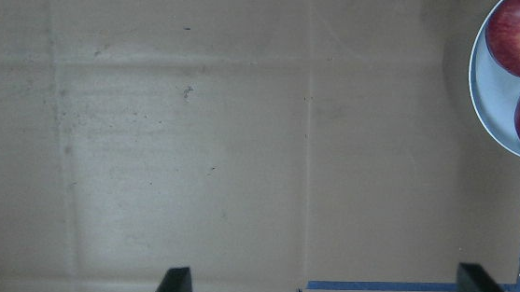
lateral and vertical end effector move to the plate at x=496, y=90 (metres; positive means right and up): +0.180, +0.060
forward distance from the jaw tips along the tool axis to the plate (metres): 0.257
